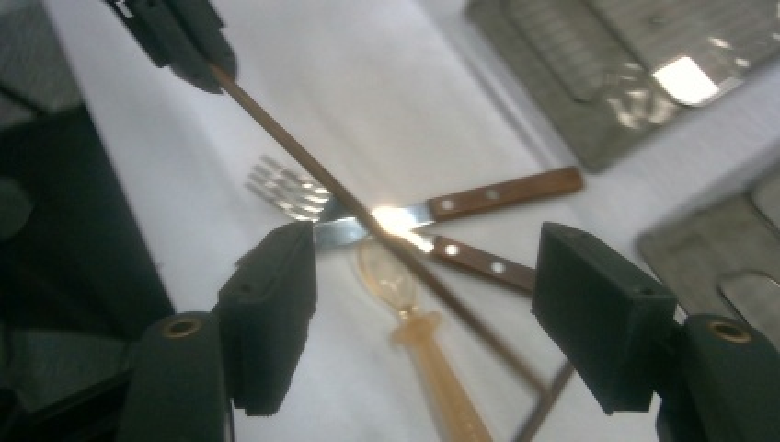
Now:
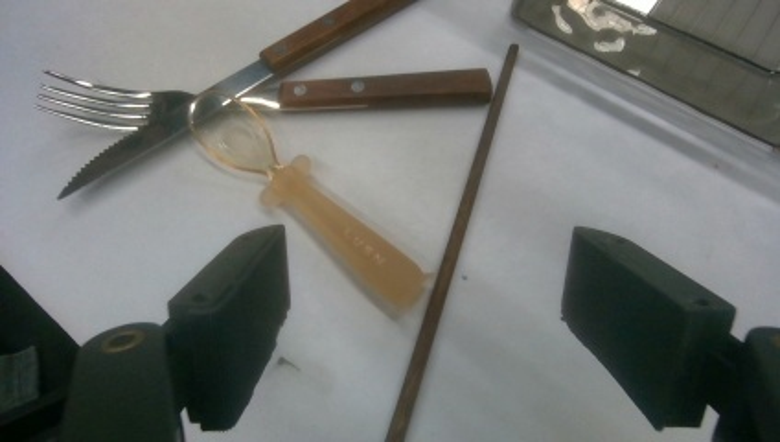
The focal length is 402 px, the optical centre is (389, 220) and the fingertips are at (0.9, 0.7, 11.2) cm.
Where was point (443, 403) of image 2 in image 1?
out of view
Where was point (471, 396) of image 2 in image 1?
out of view
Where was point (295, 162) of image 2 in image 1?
[429, 316]
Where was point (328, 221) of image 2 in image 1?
[442, 385]
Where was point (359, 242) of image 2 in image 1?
[464, 417]
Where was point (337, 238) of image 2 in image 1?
[446, 404]
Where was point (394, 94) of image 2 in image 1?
[522, 285]
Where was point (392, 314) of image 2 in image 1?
out of view
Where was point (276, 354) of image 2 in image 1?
out of view
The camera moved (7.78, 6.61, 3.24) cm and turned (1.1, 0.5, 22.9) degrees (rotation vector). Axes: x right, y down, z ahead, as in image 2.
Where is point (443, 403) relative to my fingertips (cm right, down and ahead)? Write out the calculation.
In image 1: out of view, so can't triangulate
Estimated depth ≈ 14.6 cm
Right of the camera = (x − centre x) × depth / focal length = (443 − 389) × 14.6 / 402 = 2.0 cm
Down from the camera = (y − centre y) × depth / focal length = (403 − 220) × 14.6 / 402 = 6.6 cm
Offset = (right, down, depth) − fingertips = (2.0, 6.6, 14.6) − (0.9, 0.7, 11.2) = (1.1, 5.9, 3.4) cm
Would closing now pinch that exact spot? no
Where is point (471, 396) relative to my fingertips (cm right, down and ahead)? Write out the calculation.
In image 1: out of view, so can't triangulate
Estimated depth ≈ 14.6 cm
Right of the camera = (x − centre x) × depth / focal length = (471 − 389) × 14.6 / 402 = 3.0 cm
Down from the camera = (y − centre y) × depth / focal length = (396 − 220) × 14.6 / 402 = 6.4 cm
Offset = (right, down, depth) − fingertips = (3.0, 6.4, 14.6) − (0.9, 0.7, 11.2) = (2.1, 5.7, 3.4) cm
Would closing now pinch that exact spot? no
